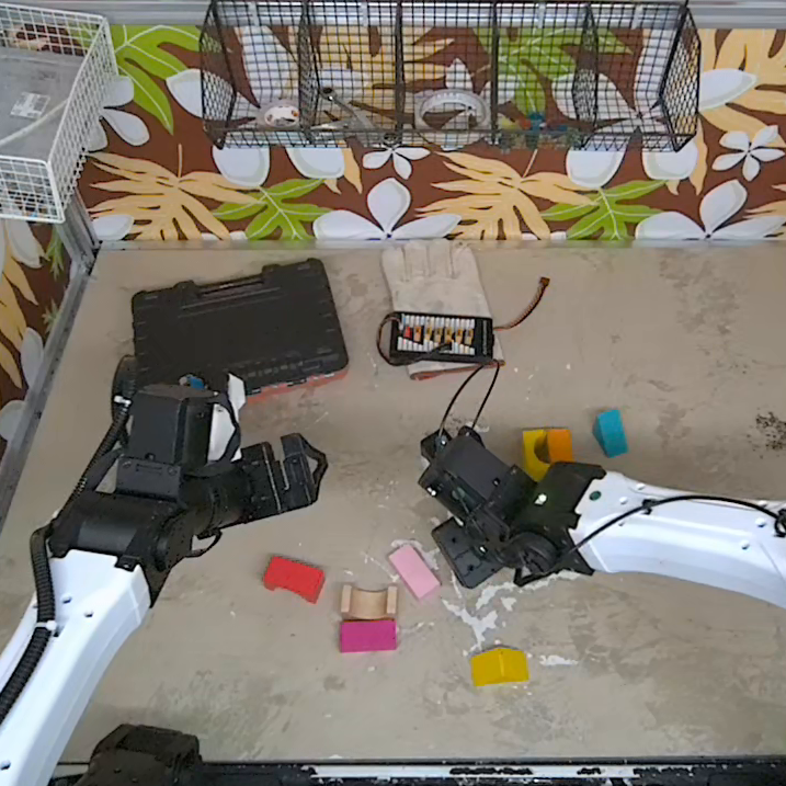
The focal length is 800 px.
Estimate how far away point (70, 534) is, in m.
0.55
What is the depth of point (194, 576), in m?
0.91
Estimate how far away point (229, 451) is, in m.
0.68
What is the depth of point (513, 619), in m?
0.88
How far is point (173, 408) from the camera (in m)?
0.61
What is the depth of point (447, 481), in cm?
67.4
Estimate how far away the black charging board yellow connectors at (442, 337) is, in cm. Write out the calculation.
Edges: (388, 337), (497, 337)
Physical size: about 14.7 cm
Size in the image = 497 - 388 = 109 px
Distance from the camera = focal length * physical size / size in the image = 800 * 14.7 / 109 = 107.9 cm
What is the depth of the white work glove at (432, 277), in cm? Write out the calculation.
Edges: (383, 277), (480, 277)
Physical size: about 14.3 cm
Size in the image = 480 - 383 = 97 px
Distance from the camera = focal length * physical size / size in the image = 800 * 14.3 / 97 = 117.9 cm
